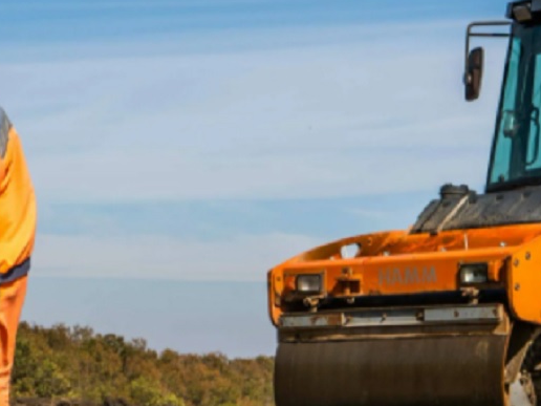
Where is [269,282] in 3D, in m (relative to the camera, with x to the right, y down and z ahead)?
(0.00, 0.40, 7.98)

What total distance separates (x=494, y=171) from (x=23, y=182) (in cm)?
349

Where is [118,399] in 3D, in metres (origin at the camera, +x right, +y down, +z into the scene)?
(-1.85, 2.40, 19.45)

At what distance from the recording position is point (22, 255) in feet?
18.9

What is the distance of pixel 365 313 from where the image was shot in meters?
7.48

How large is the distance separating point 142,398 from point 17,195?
18.8 metres

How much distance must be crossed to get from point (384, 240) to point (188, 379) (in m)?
20.7

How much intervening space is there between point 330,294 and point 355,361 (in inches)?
16.8

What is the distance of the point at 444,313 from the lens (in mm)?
7124

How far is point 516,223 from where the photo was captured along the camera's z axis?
302 inches

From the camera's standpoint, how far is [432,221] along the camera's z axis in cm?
806

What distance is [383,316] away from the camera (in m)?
7.38

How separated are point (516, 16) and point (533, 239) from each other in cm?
193

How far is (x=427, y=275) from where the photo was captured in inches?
285

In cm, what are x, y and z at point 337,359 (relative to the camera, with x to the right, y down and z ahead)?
(31, 74, 745)

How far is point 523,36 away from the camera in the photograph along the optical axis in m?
8.67

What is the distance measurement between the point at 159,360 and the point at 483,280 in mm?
22464

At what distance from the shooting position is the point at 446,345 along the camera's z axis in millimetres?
7069
